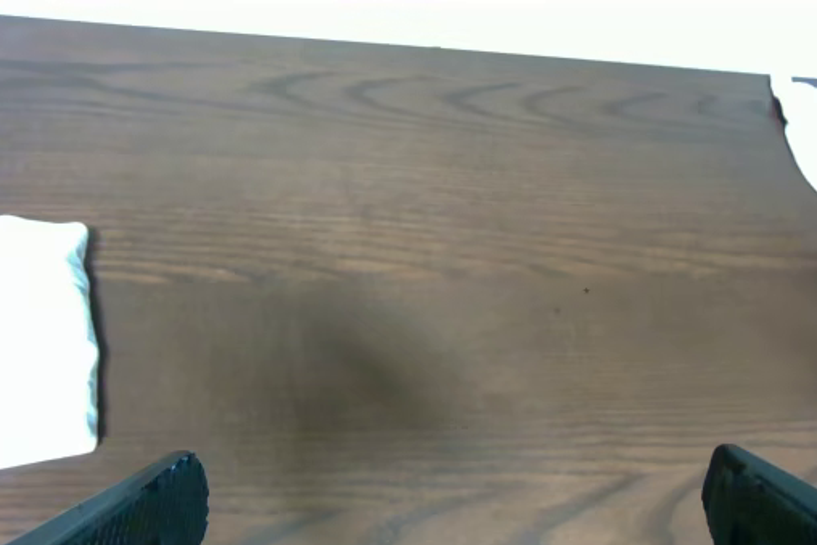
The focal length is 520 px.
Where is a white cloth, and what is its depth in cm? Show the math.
Position in the image: (10, 328)
Edge pixels: (12, 217), (12, 465)
Size in the image = 465 - 217 = 248 px
Real size ~ 16.9 cm
Depth = focal length * real size / size in the image = 520 * 16.9 / 248 = 35.4 cm
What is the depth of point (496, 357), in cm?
41.9
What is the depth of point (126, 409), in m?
0.349
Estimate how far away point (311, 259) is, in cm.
44.2
